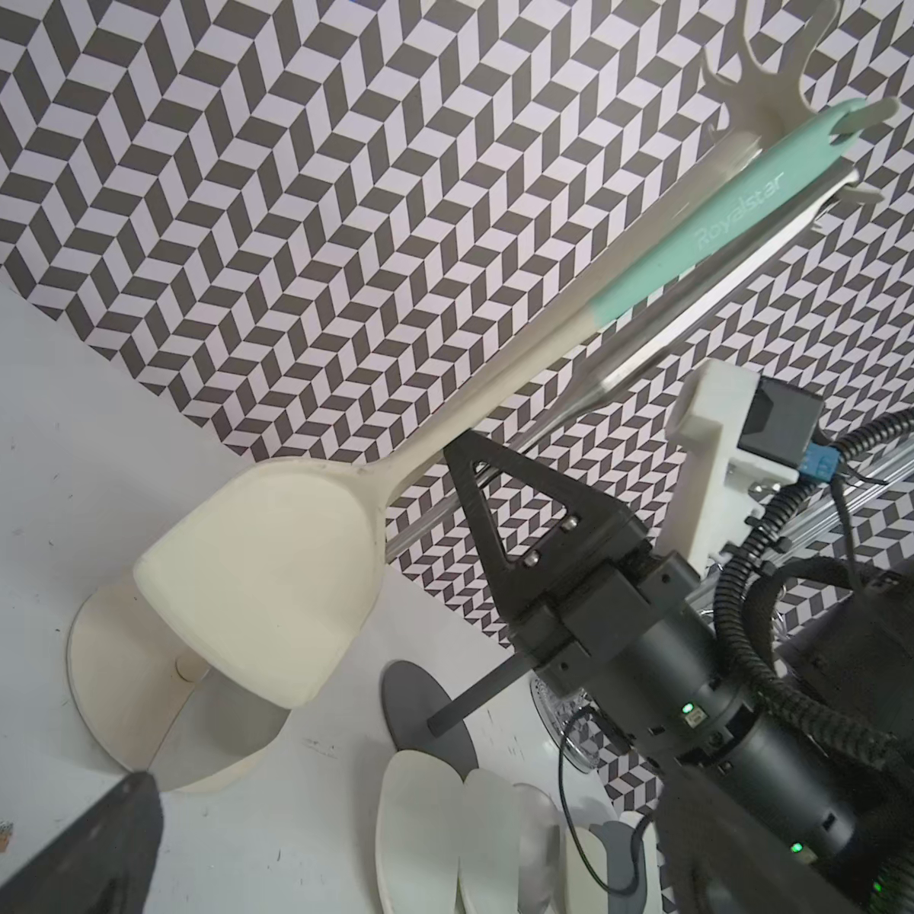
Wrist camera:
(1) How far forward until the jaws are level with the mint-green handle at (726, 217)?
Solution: About 13.9 cm.
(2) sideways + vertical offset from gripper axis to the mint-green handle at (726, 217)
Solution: Right 11.9 cm, up 8.8 cm.
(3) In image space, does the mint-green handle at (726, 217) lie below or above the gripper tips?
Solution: Above.
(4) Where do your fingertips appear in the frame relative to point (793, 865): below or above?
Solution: Above.
